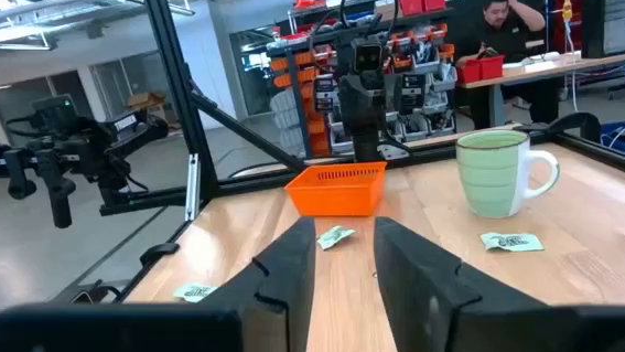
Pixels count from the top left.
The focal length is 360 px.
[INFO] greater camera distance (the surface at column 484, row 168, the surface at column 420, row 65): The surface at column 420, row 65.
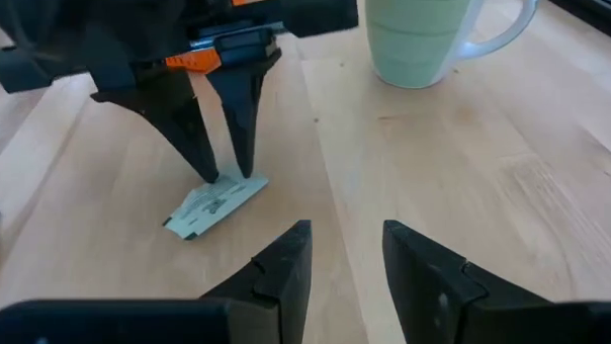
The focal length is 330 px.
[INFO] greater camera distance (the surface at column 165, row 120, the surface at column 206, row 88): The surface at column 206, row 88.
